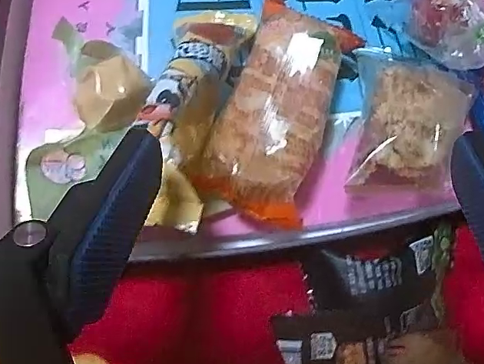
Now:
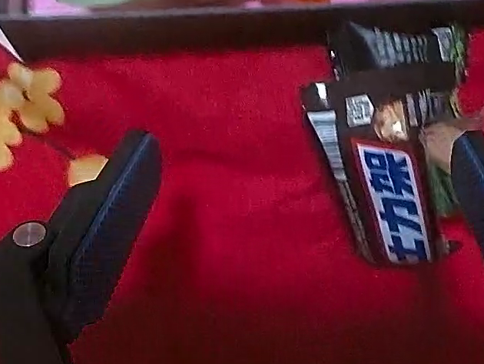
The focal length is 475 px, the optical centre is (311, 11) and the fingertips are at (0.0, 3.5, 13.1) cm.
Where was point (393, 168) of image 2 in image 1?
out of view
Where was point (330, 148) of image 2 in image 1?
out of view
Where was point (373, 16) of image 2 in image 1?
[345, 245]
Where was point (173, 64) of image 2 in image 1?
[150, 285]
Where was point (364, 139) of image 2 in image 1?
out of view
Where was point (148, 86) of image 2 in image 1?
[122, 306]
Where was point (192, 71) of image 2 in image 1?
[169, 292]
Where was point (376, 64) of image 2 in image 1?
[346, 292]
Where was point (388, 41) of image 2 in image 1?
[359, 269]
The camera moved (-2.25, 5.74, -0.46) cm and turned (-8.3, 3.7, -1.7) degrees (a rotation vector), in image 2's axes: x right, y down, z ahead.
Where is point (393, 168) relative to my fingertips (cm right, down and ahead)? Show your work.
Same point in image 1: out of view, so can't triangulate
Depth by eye ~ 13.8 cm
Right of the camera ~ 2.5 cm
Down from the camera ~ 4.8 cm
From the fingertips = (right, down, depth) - fingertips = (2.5, 4.8, 13.8) - (0.0, 3.5, 13.1) = (2.5, 1.3, 0.7) cm
Between the fingers? maybe
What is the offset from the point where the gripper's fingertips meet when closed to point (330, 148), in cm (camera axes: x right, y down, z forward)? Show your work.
Same point in image 1: out of view, so can't triangulate
Depth by eye ~ 14.5 cm
Right of the camera = (x - centre x) * depth / focal length = (330 - 311) * 14.5 / 475 = 0.6 cm
Down from the camera = (y - centre y) * depth / focal length = (148 - 11) * 14.5 / 475 = 4.2 cm
From the fingertips = (right, down, depth) - fingertips = (0.6, 4.2, 14.5) - (0.0, 3.5, 13.1) = (0.6, 0.7, 1.4) cm
Between the fingers? maybe
